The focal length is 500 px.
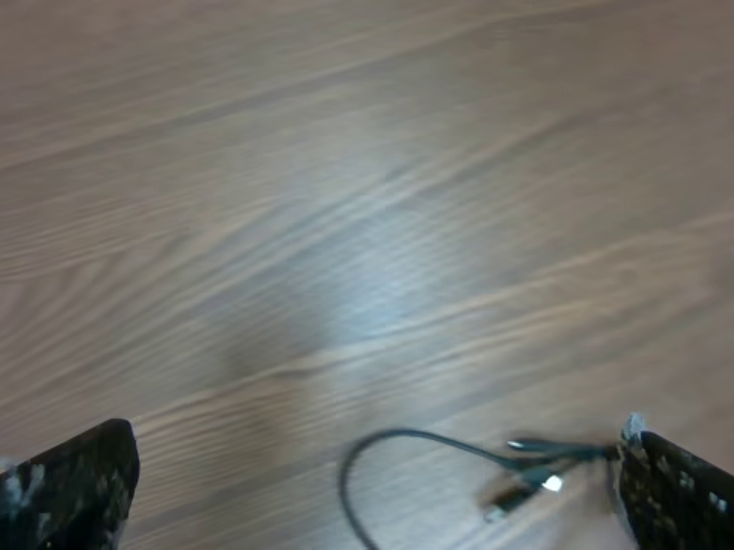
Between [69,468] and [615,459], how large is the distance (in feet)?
1.39

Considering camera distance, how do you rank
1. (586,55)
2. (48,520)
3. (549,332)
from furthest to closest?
(586,55), (549,332), (48,520)

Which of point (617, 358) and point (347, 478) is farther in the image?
point (617, 358)

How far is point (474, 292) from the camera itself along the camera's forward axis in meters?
0.40

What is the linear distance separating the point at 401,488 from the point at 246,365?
15.1cm

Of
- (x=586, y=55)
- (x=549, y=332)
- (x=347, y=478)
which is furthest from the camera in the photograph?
(x=586, y=55)

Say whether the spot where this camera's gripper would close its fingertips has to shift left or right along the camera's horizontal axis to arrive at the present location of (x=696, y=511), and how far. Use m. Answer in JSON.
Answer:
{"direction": "right", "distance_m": 0.046}

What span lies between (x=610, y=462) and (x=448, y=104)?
32.7cm

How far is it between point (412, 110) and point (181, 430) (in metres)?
0.31

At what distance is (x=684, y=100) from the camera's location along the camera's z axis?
0.44 meters

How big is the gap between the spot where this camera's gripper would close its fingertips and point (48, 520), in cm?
5.4

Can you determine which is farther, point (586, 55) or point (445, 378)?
point (586, 55)

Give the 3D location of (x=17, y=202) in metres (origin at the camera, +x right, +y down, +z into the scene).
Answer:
(-0.264, -0.055, 0.383)

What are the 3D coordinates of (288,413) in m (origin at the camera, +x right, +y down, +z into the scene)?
(-0.060, 0.105, 0.381)

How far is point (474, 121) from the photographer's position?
16.58 inches

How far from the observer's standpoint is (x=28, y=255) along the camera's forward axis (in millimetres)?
379

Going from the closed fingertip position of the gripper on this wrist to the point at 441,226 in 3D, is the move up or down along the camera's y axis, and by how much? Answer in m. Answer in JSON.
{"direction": "up", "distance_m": 0.073}

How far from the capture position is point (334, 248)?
0.40 m

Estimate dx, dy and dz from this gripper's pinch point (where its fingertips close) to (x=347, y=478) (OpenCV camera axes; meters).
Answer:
(-0.017, 0.122, 0.284)

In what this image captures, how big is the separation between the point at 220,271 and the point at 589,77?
36.0 centimetres

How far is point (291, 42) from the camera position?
416 mm

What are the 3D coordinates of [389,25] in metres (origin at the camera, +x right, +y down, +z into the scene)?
(0.019, -0.215, 0.425)

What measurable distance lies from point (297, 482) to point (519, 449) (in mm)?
175

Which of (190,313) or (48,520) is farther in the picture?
(190,313)

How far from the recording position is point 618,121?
17.03 inches

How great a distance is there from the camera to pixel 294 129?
407 millimetres

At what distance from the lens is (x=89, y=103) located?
0.40 metres
